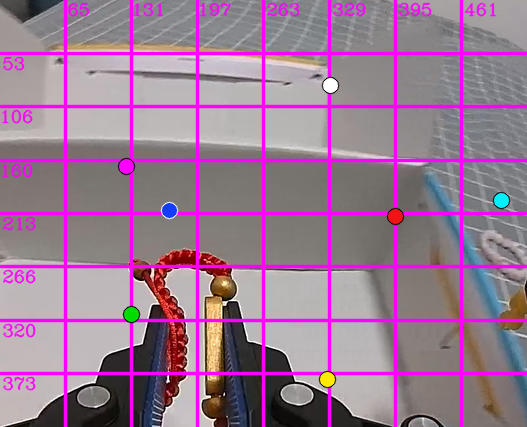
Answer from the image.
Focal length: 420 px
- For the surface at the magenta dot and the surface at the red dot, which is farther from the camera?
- The surface at the red dot.
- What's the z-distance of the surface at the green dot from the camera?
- Its depth is about 28.5 centimetres.
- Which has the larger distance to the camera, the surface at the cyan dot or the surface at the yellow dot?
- The surface at the cyan dot sits farther back.
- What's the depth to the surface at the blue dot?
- About 28.1 centimetres from the camera.
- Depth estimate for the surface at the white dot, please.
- It's roughly 49.0 centimetres from the lens.
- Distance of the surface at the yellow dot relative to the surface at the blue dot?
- 16.6 centimetres or so.
